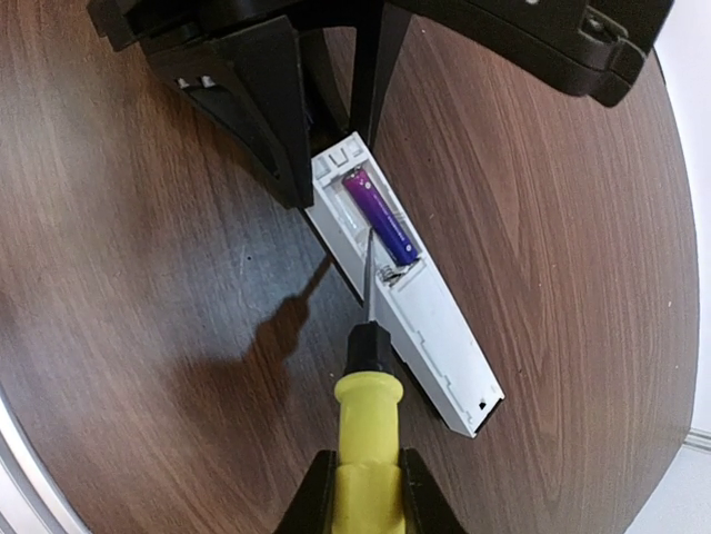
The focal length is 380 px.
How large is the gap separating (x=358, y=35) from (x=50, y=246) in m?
0.138

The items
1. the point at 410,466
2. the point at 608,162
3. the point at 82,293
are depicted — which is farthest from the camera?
the point at 608,162

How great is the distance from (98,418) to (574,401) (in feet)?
1.001

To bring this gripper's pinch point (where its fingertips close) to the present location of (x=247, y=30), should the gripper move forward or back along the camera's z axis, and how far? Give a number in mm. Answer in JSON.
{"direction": "back", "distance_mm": 21}

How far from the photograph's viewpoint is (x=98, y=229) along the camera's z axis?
0.120 metres

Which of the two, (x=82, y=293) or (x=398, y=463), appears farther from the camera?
(x=82, y=293)

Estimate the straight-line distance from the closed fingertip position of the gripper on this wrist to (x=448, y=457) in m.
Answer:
0.125

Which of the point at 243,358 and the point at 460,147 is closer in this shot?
the point at 243,358

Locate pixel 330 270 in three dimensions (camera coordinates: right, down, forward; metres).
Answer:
(-0.013, 0.003, 0.162)

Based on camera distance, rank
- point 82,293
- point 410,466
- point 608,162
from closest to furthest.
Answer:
point 410,466 → point 82,293 → point 608,162

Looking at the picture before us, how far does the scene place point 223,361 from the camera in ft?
0.466

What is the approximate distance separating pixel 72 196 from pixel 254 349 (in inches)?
3.83

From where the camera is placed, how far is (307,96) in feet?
0.480

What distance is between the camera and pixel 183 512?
0.132 m

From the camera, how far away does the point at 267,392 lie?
0.150 metres

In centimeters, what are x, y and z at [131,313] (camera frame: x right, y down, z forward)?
(-8.8, 1.9, 12.6)

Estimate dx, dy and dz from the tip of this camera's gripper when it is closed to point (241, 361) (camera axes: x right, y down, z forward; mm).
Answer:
(-50, -15, 53)

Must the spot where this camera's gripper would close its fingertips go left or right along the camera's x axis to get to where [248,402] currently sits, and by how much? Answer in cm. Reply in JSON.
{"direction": "left", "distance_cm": 4.9}

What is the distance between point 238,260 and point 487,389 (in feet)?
0.431

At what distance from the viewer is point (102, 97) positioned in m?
0.117

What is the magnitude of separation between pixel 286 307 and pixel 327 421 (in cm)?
5.6

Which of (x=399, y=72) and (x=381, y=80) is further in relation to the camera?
(x=399, y=72)

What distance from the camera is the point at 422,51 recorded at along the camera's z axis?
7.14 inches

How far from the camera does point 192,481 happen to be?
0.135 meters

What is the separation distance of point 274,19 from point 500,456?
25.4 centimetres

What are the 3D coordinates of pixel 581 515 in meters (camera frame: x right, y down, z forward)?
(0.224, 0.254, 0.277)

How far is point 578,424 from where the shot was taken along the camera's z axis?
0.831 feet
